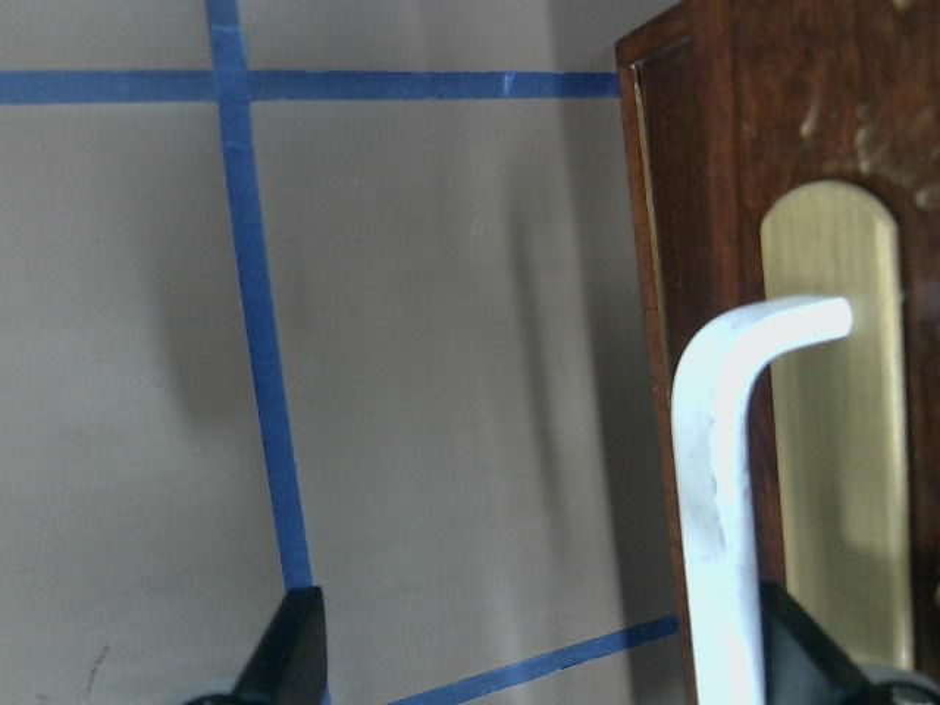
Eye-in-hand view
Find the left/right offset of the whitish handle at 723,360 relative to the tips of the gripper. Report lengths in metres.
Right 0.038 metres.

